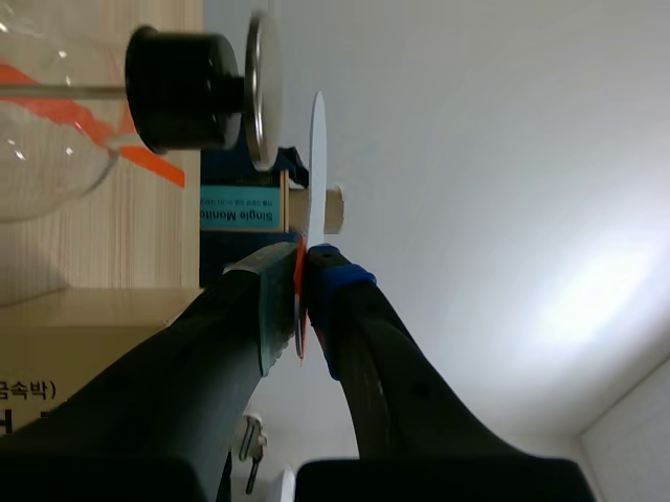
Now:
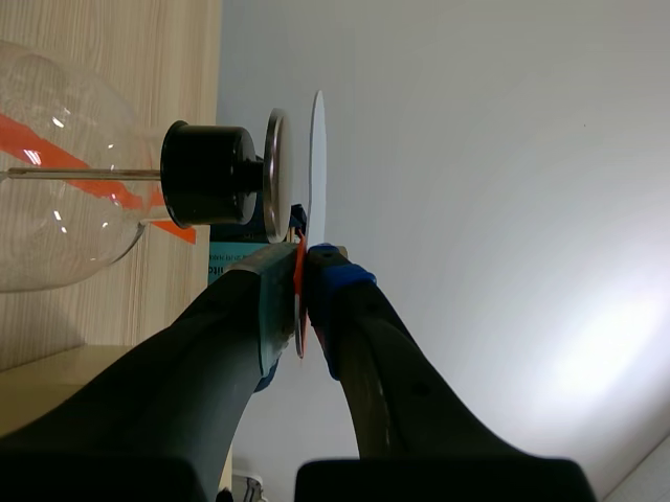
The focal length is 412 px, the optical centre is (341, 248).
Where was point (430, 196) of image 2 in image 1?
[428, 139]
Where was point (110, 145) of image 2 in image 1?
[63, 53]
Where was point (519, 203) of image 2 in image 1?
[520, 147]
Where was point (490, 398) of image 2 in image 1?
[480, 342]
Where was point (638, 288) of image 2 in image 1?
[632, 235]
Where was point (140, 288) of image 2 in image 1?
[127, 230]
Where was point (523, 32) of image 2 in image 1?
out of view
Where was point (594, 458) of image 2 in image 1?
[575, 396]
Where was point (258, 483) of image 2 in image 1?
[257, 421]
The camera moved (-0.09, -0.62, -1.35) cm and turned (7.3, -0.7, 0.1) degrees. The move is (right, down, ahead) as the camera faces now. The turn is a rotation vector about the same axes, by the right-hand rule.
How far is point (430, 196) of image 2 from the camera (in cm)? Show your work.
Match in image 1: (428, 139)
Lens distortion: small
With the camera's turn undone = (428, 139) rotated by (-7.3, 0.7, -0.1) degrees = (431, 193)
Disparity in y = 193 - 196 = -3 px, too small to triangulate
Estimated depth ≈ 109.1 cm
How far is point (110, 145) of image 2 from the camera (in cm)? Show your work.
Match in image 1: (63, 53)
Lens distortion: small
With the camera's turn undone = (63, 53) rotated by (-7.3, 0.7, -0.1) degrees = (83, 116)
Disparity in y = 116 - 145 = -29 px
Pixels from centre = 116 - 248 = -132 px
Depth = (focal length · move down - pixels from centre · move ahead) / disparity = (412 · (-0.62) - (-132) · (-1.35)) / (-29) = (-255.44 - 178.2) / (-29) = -433.64 / (-29) = 15.0 cm
